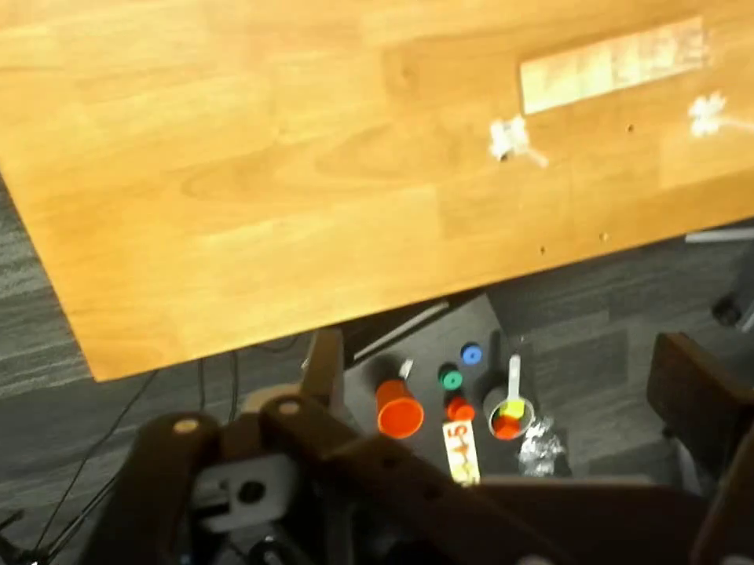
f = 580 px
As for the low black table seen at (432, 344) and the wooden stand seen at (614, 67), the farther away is the low black table.
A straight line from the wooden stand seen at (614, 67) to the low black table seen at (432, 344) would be five hundred thirty-six millimetres long.
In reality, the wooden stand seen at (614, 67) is fifty-eight millimetres wide.
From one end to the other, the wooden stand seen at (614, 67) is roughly two hundred twenty-three millimetres.
